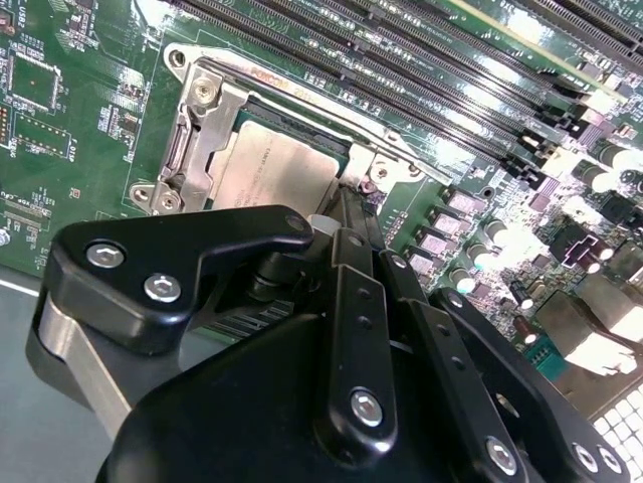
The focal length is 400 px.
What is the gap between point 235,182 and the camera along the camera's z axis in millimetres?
150

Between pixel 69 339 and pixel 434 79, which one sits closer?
pixel 69 339

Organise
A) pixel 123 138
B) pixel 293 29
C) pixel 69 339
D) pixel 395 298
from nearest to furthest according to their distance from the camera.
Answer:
1. pixel 69 339
2. pixel 395 298
3. pixel 293 29
4. pixel 123 138

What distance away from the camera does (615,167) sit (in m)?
0.14

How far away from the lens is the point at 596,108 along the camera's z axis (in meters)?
0.12

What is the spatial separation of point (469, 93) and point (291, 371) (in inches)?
4.53

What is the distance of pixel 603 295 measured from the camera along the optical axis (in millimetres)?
166

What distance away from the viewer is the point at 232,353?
7.1 centimetres

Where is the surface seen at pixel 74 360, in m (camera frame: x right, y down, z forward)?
(-0.045, 0.022, 0.072)

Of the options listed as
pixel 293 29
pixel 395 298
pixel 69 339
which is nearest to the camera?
pixel 69 339

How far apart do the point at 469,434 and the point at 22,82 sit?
175 millimetres

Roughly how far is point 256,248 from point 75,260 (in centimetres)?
4.0

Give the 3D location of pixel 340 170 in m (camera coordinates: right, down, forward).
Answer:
(0.007, -0.026, 0.149)

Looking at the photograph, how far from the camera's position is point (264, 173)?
0.15 meters

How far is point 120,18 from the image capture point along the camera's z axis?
5.12 inches

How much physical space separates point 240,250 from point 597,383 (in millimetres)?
173

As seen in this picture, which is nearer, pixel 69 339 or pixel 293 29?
pixel 69 339

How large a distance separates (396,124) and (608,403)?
148 mm

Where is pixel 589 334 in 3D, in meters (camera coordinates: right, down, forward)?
(0.108, 0.038, 0.158)

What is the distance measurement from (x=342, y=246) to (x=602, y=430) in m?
0.15

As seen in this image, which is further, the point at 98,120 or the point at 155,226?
the point at 98,120

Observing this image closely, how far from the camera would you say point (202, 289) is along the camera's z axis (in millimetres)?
95

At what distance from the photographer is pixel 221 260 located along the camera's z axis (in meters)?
0.09
